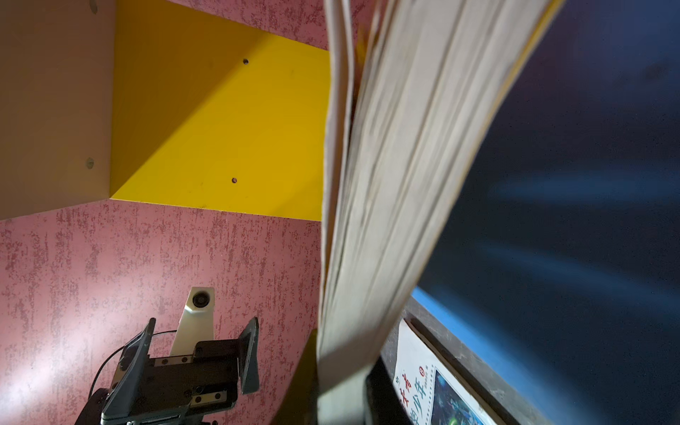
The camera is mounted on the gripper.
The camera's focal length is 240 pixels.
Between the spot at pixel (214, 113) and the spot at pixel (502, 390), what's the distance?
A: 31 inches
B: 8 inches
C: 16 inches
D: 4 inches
C
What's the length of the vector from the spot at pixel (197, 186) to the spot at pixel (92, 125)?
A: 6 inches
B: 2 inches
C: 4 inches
C
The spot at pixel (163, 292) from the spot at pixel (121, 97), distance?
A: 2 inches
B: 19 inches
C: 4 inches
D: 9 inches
B
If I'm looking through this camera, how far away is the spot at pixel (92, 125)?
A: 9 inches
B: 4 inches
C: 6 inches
A
